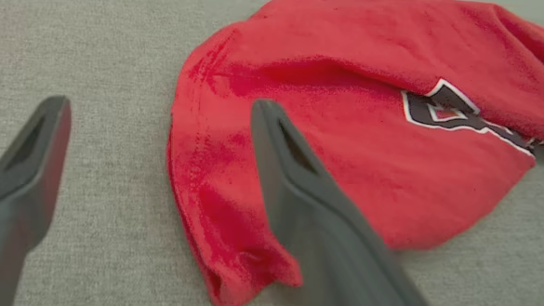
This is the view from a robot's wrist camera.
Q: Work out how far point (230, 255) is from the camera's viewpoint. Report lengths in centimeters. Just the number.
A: 19.6
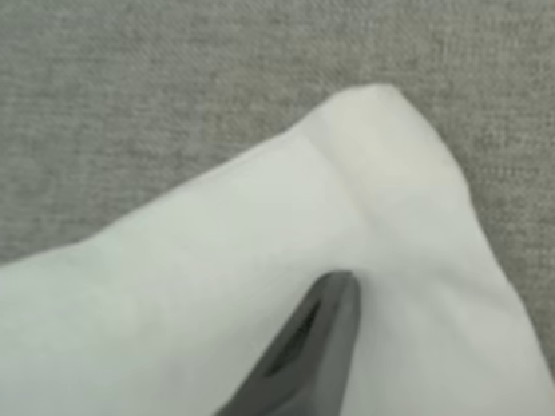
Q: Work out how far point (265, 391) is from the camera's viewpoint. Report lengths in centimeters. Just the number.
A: 8.6
